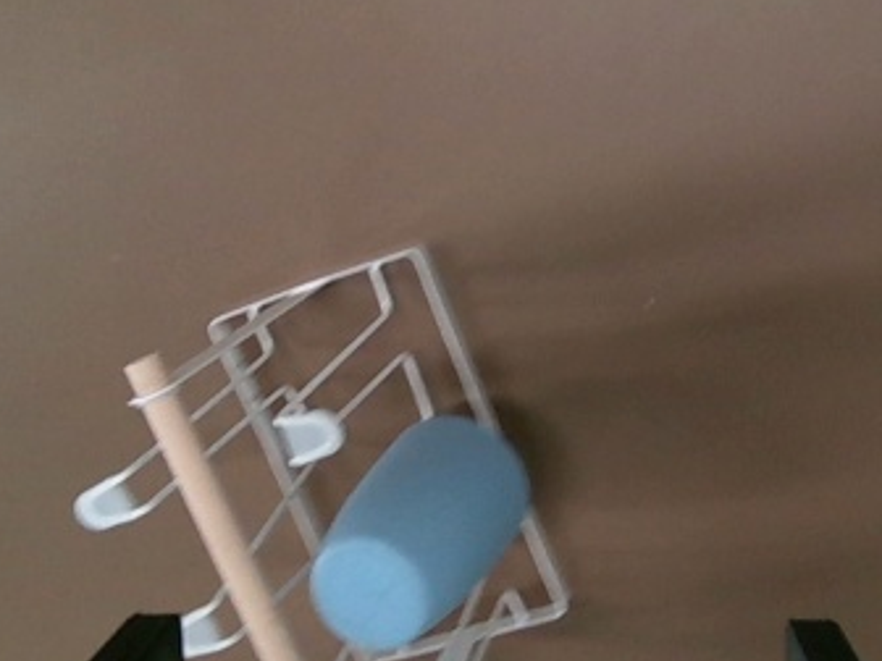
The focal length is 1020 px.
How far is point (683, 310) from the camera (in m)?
0.524
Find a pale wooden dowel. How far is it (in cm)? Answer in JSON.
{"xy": [255, 620], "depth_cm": 41.0}
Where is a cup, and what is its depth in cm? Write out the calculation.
Position in the image: (416, 531)
Edge pixels: (358, 487), (479, 584)
Apparent size = √((479 − 358)² + (584 − 487)²) = 155 px
True size ≈ 6.9 cm
Depth = focal length × true size ÷ apparent size = 1020 × 6.9 ÷ 155 = 45.4 cm
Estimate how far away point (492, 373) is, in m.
0.551
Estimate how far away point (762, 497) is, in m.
0.543
